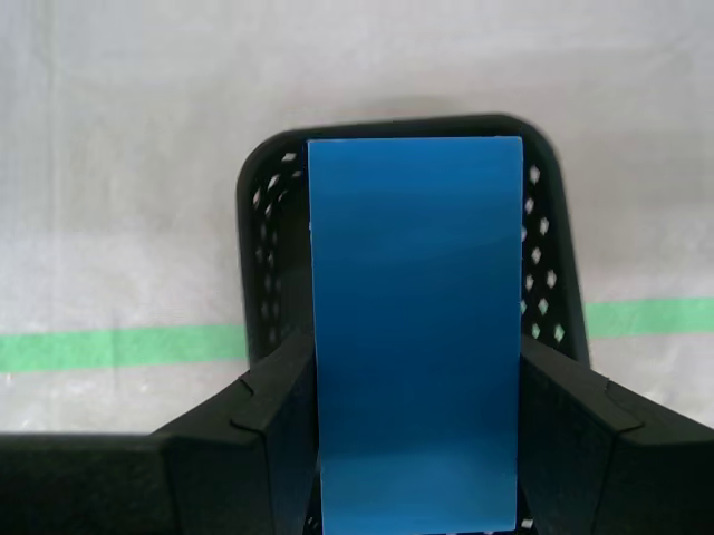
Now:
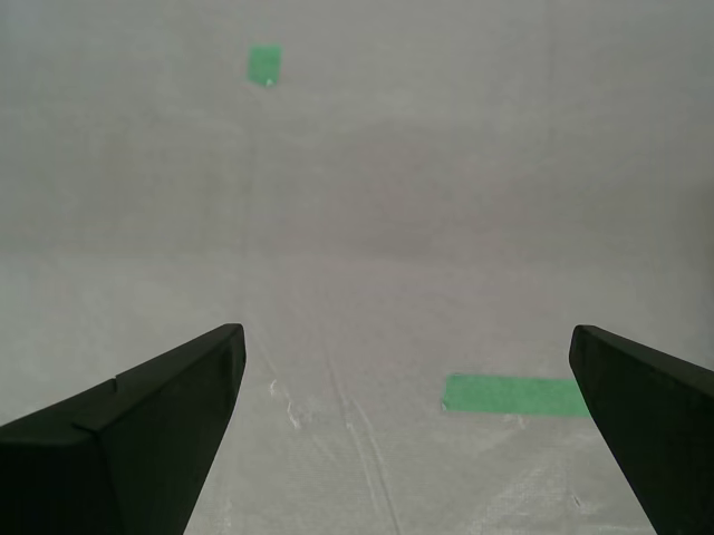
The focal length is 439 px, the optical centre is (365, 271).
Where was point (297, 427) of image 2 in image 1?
out of view
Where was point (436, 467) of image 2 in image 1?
out of view
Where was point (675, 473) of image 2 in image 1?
on the gripper
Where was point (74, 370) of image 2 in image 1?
out of view
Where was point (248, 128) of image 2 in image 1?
out of view
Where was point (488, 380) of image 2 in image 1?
out of view
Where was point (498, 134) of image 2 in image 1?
out of view
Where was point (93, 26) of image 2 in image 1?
out of view
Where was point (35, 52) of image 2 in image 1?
out of view
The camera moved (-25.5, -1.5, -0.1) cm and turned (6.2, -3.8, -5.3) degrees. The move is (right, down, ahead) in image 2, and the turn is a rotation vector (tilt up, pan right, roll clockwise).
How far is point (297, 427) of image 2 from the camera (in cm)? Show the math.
Match in image 1: out of view, so can't triangulate
Depth by eye ≈ 21.3 cm
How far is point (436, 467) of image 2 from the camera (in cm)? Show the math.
Match in image 1: out of view, so can't triangulate
Depth by eye ≈ 21.0 cm
